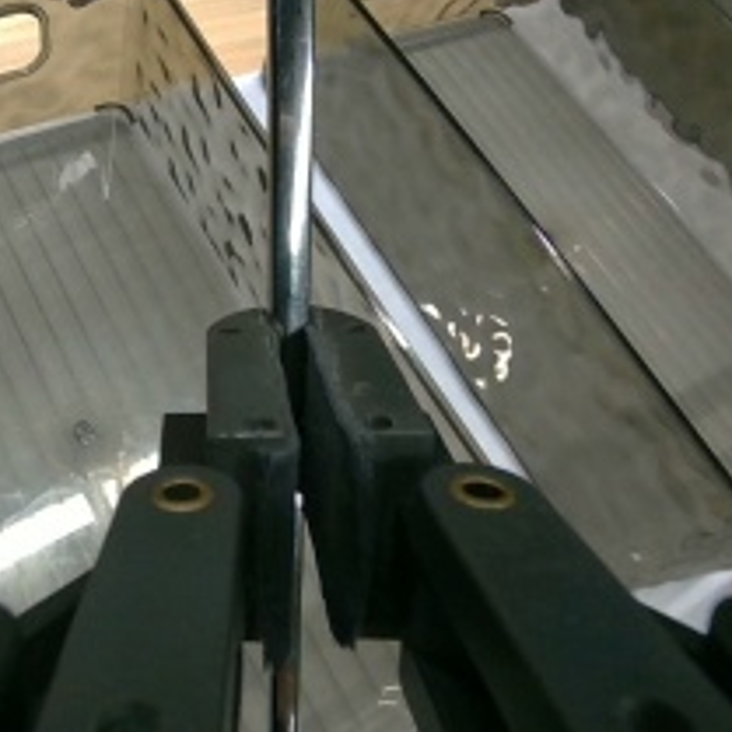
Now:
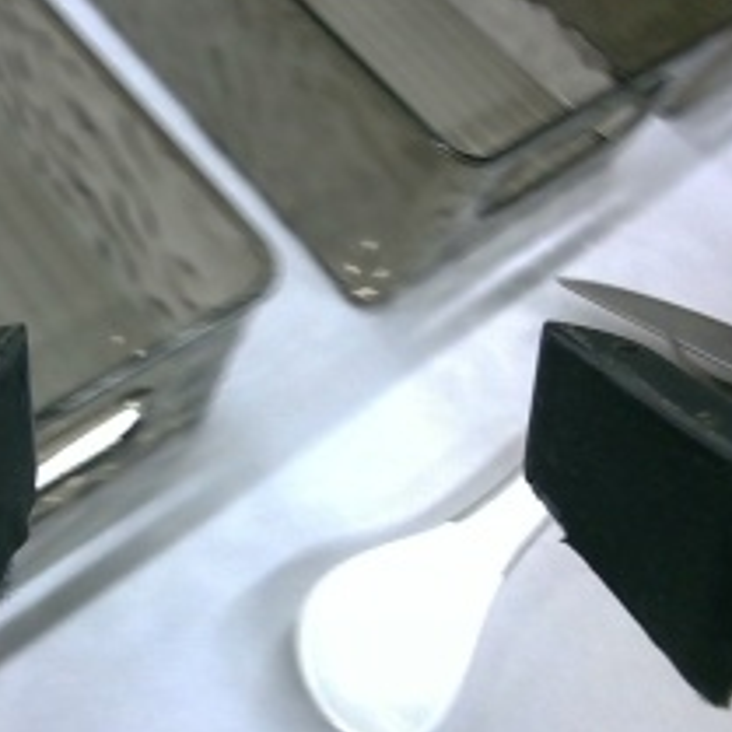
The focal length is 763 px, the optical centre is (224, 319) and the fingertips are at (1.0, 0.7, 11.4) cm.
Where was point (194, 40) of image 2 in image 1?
[474, 305]
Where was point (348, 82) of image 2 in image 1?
[663, 428]
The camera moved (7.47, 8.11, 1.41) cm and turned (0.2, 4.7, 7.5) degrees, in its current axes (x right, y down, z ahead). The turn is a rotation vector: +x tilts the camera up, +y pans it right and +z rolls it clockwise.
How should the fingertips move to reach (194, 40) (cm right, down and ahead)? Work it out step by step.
Match in image 1: (474, 305)
Lens distortion: small
Corrected for the turn = (474, 305) rotated by (-0.2, -4.7, -7.5) degrees = (403, 280)
Parallax in y = 280 - 40 = 240 px
Pixels from centre = 280 - 319 = -39 px
Depth = (focal length * move down - pixels from centre * move ahead) / parallax = (763 * 8.11 - (-39) * 1.41) / 240 = (6187.93 - (-54.99)) / 240 = 6242.92 / 240 = 26.0 cm
Right of the camera = (x - centre x) * depth / focal length = (194 - 224) * 26.0 / 763 = -1.0 cm
Down from the camera = (y - centre y) * depth / focal length = (40 - 319) * 26.0 / 763 = -9.5 cm
Offset = (right, down, depth) - fingertips = (-1.0, -9.5, 26.0) - (1.0, 0.7, 11.4) = (-2.0, -10.2, 14.6) cm
Between the fingers? no
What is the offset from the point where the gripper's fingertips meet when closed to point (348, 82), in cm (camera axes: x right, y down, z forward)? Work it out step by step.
Match in image 1: (663, 428)
Lens distortion: small
Corrected for the turn = (663, 428) rotated by (-0.2, -4.7, -7.5) degrees = (594, 374)
Parallax in y = 374 - 82 = 292 px
Pixels from centre = 374 - 319 = 55 px
Depth = (focal length * move down - pixels from centre * move ahead) / parallax = (763 * 8.11 - 55 * 1.41) / 292 = (6187.93 - 77.55) / 292 = 6110.38 / 292 = 20.9 cm
Right of the camera = (x - centre x) * depth / focal length = (348 - 224) * 20.9 / 763 = 3.4 cm
Down from the camera = (y - centre y) * depth / focal length = (82 - 319) * 20.9 / 763 = -6.5 cm
Offset = (right, down, depth) - fingertips = (3.4, -6.5, 20.9) - (1.0, 0.7, 11.4) = (2.4, -7.2, 9.5) cm
Between the fingers? no
